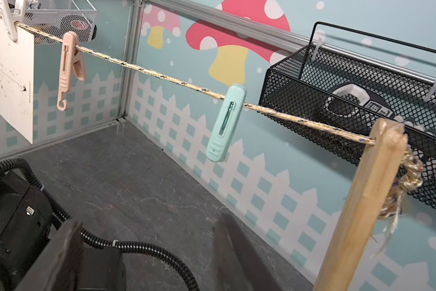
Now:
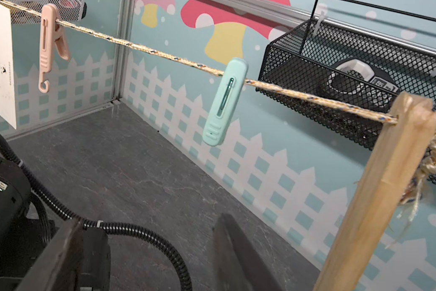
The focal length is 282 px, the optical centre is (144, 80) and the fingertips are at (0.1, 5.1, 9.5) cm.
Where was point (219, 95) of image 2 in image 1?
[220, 117]
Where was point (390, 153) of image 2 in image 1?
[369, 170]
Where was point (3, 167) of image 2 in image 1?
[30, 193]
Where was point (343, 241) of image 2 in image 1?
[333, 252]
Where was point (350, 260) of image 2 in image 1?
[339, 270]
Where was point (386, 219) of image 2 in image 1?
[368, 230]
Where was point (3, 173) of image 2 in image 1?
[31, 199]
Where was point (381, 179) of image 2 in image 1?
[362, 194]
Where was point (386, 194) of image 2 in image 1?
[367, 207]
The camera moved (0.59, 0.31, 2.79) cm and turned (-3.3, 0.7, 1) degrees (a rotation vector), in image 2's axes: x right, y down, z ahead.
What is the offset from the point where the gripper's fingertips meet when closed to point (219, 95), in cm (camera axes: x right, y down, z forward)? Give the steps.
Match in image 1: (220, 117)
Lens distortion: small
With the camera's turn undone = (220, 117) rotated by (3.3, -0.7, -1) degrees = (216, 99)
Shift in y = 99 - 95 = 4 px, too small to triangulate
Depth by eye ≈ 19.0 cm
Right of the camera = (x - centre x) · depth / focal length = (219 - 144) · 19.0 / 282 = 5.1 cm
Down from the camera = (y - centre y) · depth / focal length = (95 - 80) · 19.0 / 282 = 1.0 cm
From the fingertips = (right, down, depth) - fingertips = (5.1, 1.0, 19.0) - (0.1, 5.1, 9.5) = (5.0, -4.1, 9.5) cm
Between the fingers? no
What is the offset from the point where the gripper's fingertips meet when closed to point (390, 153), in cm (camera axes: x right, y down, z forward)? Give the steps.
Match in image 1: (369, 170)
Lens distortion: small
With the camera's turn undone = (369, 170) rotated by (3.3, -0.7, -1) degrees = (361, 148)
Shift in x = 361 - 390 = -29 px
Pixels from centre = 361 - 144 = 217 px
Depth = (focal length · move right - pixels from centre · move ahead) / shift = (282 · 0.59 - 217 · 2.79) / (-29) = (166.38 - 605.43) / (-29) = -439.05 / (-29) = 15.1 cm
Right of the camera ≈ 13.2 cm
Down from the camera ≈ 3.7 cm
From the fingertips = (right, down, depth) - fingertips = (13.2, 3.7, 15.1) - (0.1, 5.1, 9.5) = (13.1, -1.4, 5.6) cm
Between the fingers? no
